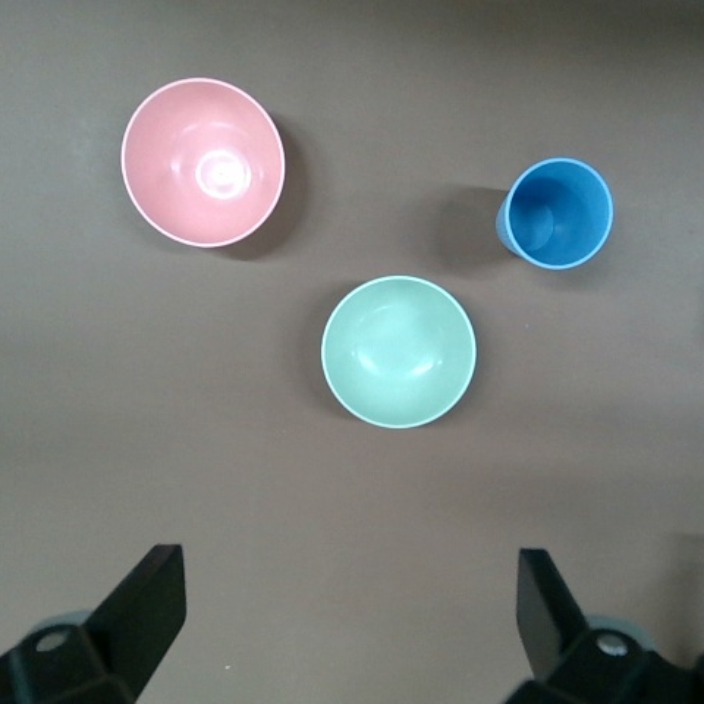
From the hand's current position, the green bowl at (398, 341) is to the right.
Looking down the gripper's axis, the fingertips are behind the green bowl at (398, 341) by 387 millimetres.
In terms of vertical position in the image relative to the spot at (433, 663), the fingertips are further up.
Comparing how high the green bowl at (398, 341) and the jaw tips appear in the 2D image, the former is higher.
